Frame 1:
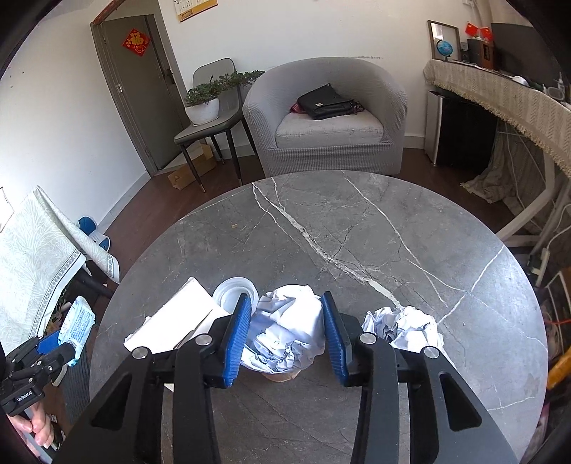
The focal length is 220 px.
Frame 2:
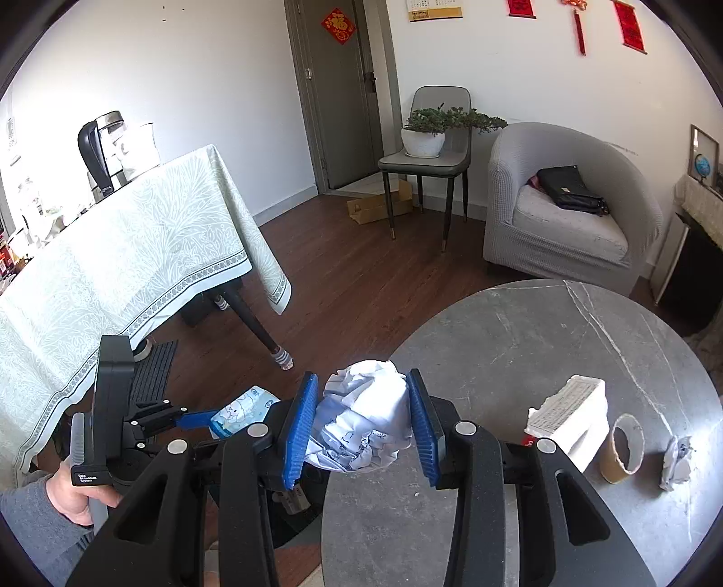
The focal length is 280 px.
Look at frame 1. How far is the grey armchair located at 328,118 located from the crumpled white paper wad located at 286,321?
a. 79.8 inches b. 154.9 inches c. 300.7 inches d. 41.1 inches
d. 41.1 inches
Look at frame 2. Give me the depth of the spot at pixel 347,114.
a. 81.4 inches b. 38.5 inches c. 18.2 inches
a. 81.4 inches
